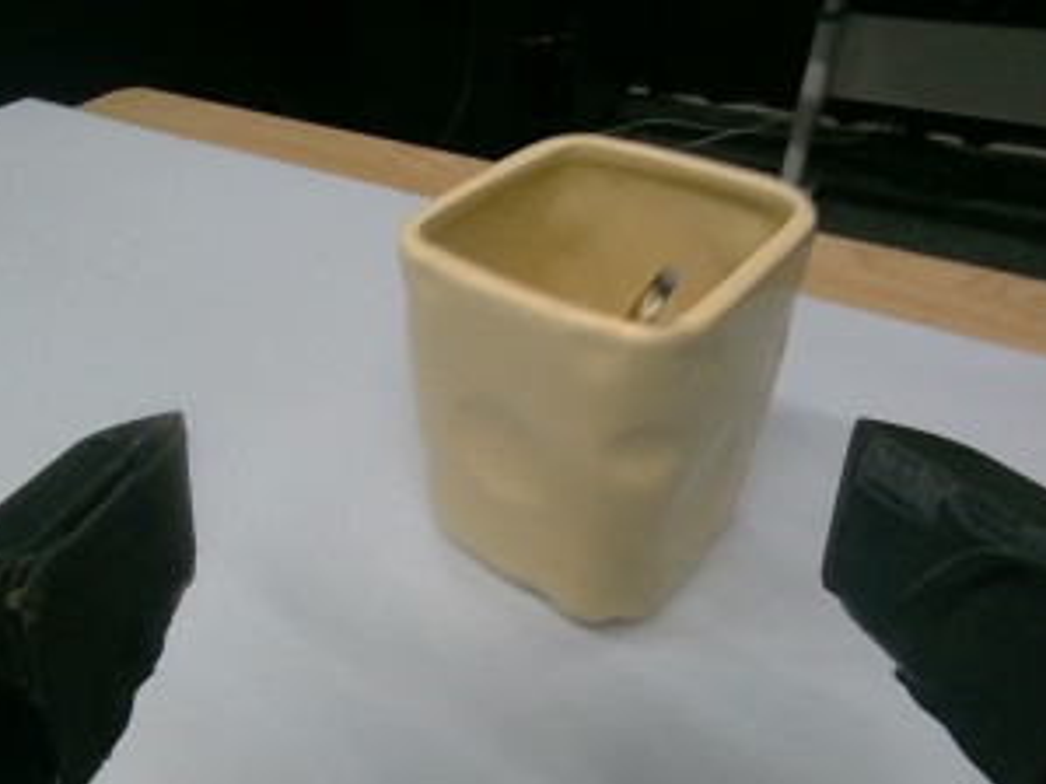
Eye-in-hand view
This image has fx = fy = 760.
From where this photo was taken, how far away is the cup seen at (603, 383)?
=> about 0.159 metres
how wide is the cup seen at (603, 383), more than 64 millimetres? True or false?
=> true
